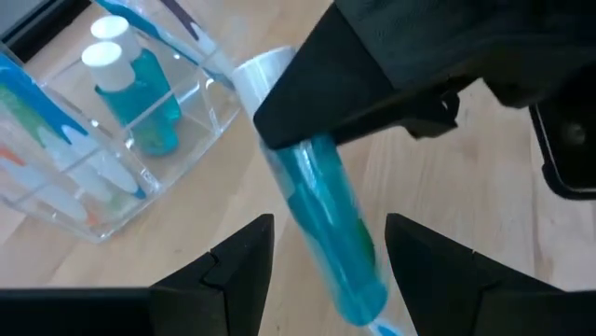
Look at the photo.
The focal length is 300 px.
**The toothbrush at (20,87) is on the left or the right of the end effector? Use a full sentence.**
To grasp the toothbrush at (20,87), the jaws have to slide left.

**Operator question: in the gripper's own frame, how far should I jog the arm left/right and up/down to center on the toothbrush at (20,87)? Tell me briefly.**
Go 16.4 cm to the left and 4.3 cm up.

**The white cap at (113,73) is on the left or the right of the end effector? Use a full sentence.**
To grasp the white cap at (113,73), the jaws have to slide left.

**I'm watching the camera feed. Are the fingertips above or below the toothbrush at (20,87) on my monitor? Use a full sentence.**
In the image, the fingertips are below the toothbrush at (20,87).

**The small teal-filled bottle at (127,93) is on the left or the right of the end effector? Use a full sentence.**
To grasp the small teal-filled bottle at (127,93), the jaws have to slide left.

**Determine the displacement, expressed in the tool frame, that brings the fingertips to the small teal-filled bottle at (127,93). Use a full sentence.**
The gripper should go 12.2 cm to the left, 3.6 cm up and 10.1 cm forward.

